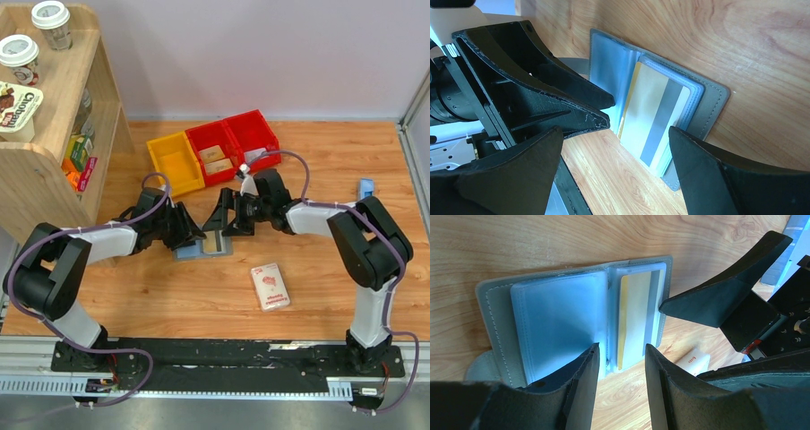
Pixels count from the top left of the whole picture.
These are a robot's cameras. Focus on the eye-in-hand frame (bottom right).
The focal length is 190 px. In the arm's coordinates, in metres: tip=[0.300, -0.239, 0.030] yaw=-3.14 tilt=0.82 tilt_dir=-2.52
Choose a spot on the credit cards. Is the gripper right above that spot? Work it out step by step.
Credit cards: pixel (638, 311)
Where the gripper would land: (608, 338)
Gap right in the image: about 0.030 m
Gap up in the image: about 0.018 m
Image right, in the arm's axes = (cos(yaw), sin(yaw)) = (cos(-3.14), sin(-3.14)) = (-1.000, -0.002)
Image up, in the arm's axes = (-sin(yaw), cos(yaw)) = (0.002, -1.000)
Move = gap right * image right + gap up * image up = 0.030 * (-1.000, -0.002) + 0.018 * (0.002, -1.000) = (-0.030, -0.018) m
Goal = tip + move = (0.300, -0.239) + (-0.030, -0.018) = (0.270, -0.257) m
Length of the move = sqrt((-0.030)^2 + (-0.018)^2) = 0.035 m
Lined up (within 0.02 m)? 0.035 >= 0.02, so no
